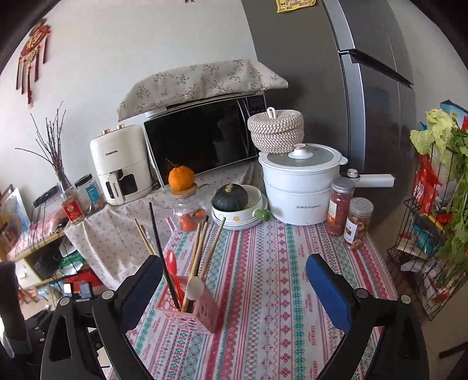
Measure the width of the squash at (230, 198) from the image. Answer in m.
Best guess: 0.10 m.
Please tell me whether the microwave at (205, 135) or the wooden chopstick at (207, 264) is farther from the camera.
The microwave, I'd say.
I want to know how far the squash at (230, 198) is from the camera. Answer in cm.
The depth is 49 cm.
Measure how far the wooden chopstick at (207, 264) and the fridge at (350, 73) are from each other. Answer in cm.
Best guess: 65 cm.
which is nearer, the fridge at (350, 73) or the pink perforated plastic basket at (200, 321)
It looks like the pink perforated plastic basket is nearer.
